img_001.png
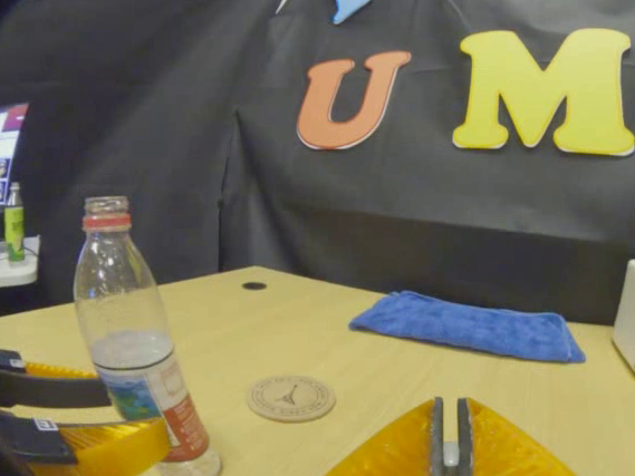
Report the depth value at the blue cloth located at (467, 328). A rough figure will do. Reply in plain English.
Approximately 496 mm.
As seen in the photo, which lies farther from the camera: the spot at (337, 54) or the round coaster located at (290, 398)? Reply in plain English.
The spot at (337, 54), it's more distant.
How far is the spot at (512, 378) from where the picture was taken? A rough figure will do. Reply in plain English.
364 mm or so.
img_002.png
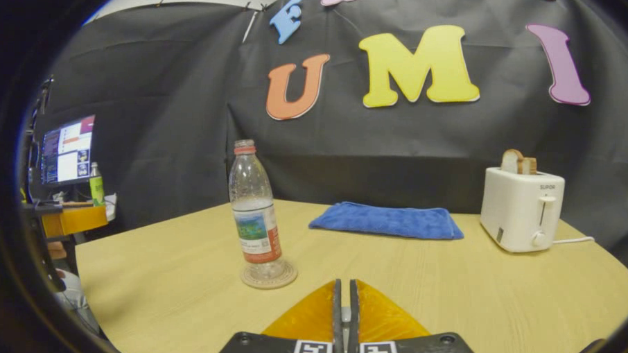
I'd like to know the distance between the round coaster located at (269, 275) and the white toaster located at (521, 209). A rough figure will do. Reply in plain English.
445 mm or so.
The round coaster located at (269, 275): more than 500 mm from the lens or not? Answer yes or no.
no
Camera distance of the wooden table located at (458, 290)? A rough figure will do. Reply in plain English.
Somewhere near 225 mm.
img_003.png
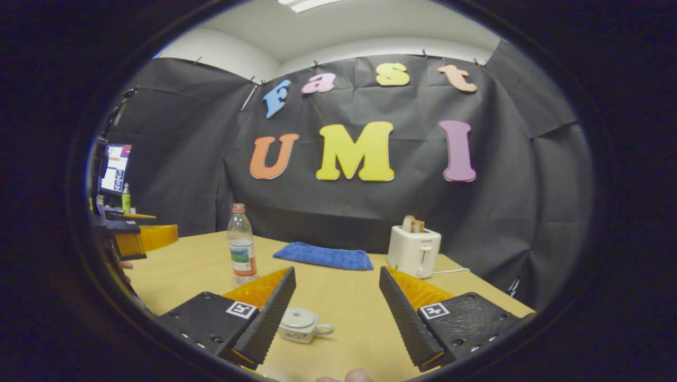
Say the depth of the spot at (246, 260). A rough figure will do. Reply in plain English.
About 330 mm.
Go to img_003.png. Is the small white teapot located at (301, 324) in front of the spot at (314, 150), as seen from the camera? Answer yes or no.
yes
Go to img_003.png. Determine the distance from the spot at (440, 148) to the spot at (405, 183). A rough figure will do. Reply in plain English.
roughly 236 mm
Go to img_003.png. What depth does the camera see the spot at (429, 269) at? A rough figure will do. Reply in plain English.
Maybe 422 mm.
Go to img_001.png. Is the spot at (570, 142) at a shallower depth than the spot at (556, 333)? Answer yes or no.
no
